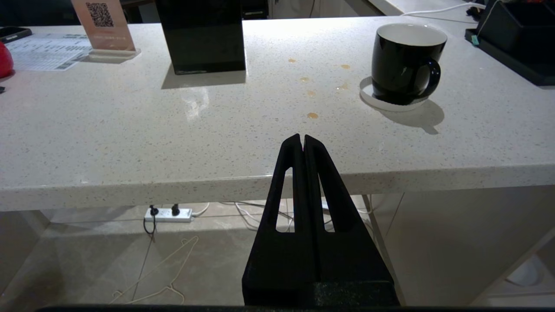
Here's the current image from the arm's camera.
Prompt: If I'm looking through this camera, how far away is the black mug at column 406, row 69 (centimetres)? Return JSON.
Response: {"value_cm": 37.8}

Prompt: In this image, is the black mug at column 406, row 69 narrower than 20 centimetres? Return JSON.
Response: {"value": true}

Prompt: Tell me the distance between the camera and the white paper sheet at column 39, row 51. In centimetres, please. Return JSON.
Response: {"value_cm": 62.6}

